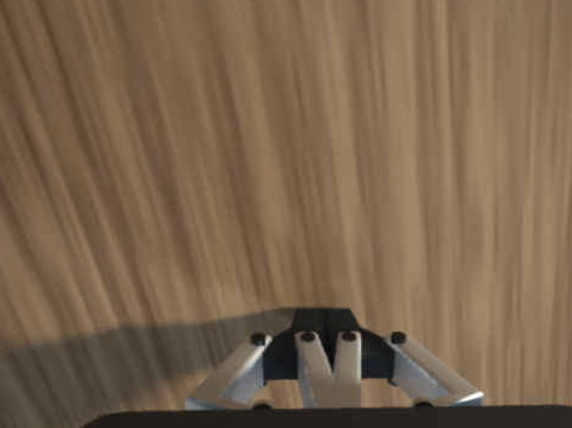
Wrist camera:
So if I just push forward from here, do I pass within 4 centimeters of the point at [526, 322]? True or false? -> false
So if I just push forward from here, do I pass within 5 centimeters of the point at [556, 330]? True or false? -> false
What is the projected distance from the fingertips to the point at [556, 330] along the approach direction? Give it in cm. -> about 0.6 centimeters
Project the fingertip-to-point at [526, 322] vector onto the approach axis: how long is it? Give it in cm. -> about 0.5 centimeters
